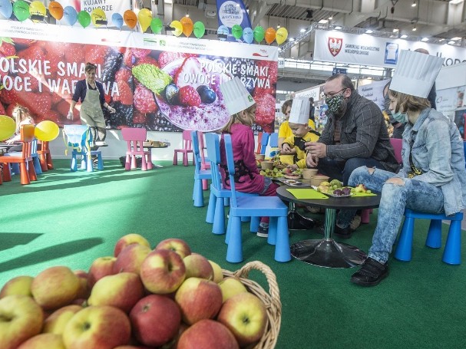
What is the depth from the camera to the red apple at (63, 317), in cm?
76.9
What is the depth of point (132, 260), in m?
0.937
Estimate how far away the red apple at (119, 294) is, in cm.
81.4
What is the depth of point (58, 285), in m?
0.855
